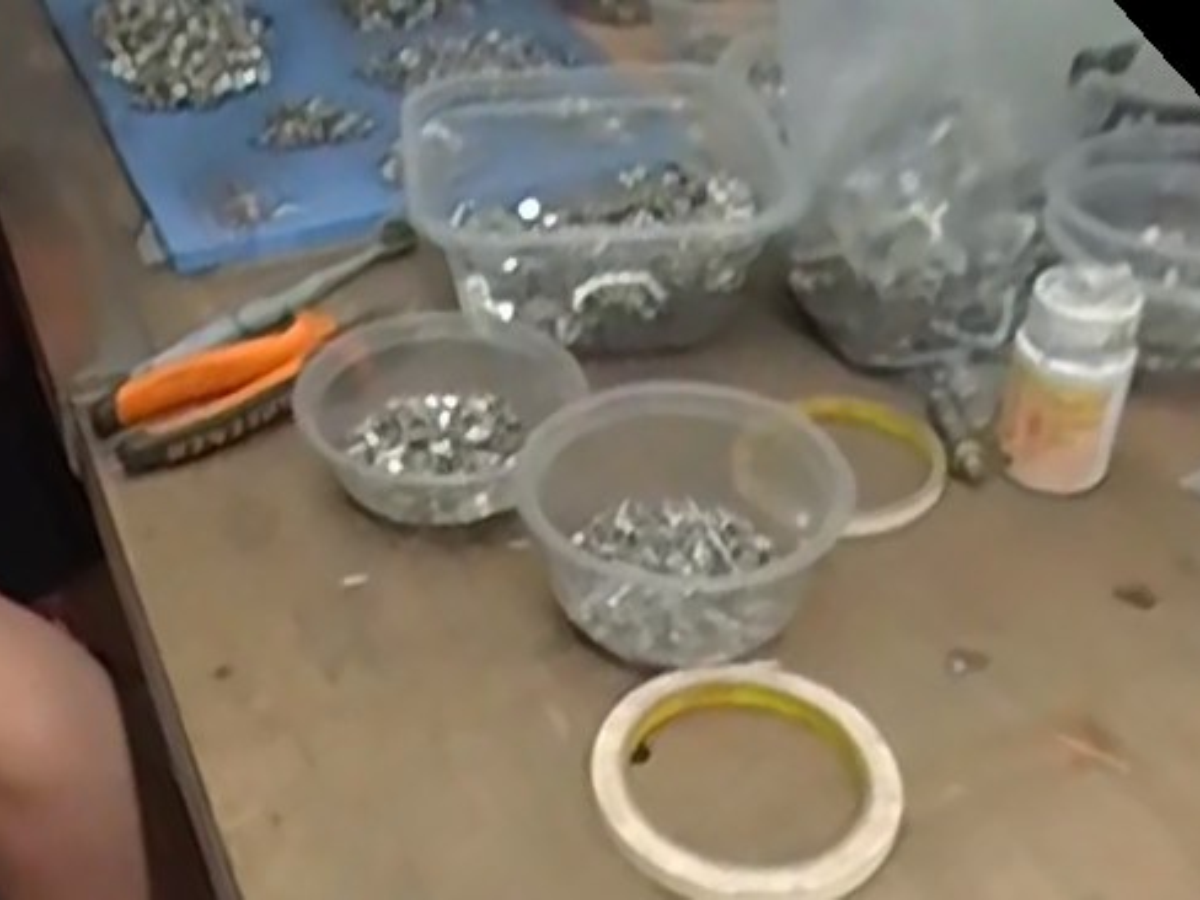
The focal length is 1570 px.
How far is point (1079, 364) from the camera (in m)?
0.60
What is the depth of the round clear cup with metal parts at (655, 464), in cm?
58.6
